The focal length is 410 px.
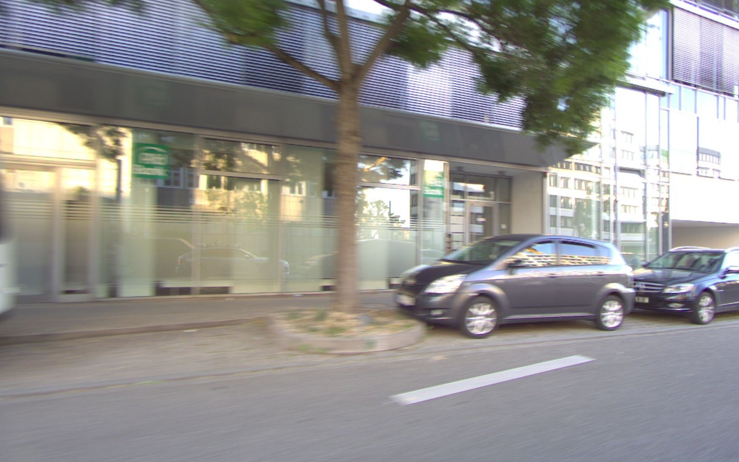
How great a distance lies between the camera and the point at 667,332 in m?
6.89

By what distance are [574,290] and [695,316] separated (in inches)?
154

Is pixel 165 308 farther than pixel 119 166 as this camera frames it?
No

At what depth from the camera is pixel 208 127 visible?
9.35m

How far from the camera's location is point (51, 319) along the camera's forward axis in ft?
21.9

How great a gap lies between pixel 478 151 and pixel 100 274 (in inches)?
369

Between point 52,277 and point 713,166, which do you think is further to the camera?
point 713,166

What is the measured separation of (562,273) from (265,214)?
6644 millimetres

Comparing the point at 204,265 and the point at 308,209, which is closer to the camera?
the point at 204,265

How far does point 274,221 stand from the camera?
10.1m

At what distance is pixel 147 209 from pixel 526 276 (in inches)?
302

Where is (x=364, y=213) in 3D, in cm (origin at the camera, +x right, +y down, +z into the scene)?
(-13, -44, 1096)

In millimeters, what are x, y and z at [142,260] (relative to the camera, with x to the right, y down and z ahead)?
(-4767, 594, 8886)

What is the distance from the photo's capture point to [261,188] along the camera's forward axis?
1001 centimetres

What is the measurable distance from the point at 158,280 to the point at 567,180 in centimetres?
1319

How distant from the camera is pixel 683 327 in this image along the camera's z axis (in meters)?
7.48

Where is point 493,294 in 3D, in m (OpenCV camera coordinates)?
(1.89, 0.93, 6.27)

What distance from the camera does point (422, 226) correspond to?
460 inches

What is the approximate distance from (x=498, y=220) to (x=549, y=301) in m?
8.49

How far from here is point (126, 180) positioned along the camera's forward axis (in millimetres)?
9039

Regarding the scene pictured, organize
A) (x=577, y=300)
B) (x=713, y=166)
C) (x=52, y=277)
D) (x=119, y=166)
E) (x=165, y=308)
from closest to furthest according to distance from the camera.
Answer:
1. (x=577, y=300)
2. (x=165, y=308)
3. (x=52, y=277)
4. (x=119, y=166)
5. (x=713, y=166)

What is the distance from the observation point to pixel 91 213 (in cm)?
851

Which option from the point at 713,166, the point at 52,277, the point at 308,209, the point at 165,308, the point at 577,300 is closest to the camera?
the point at 577,300
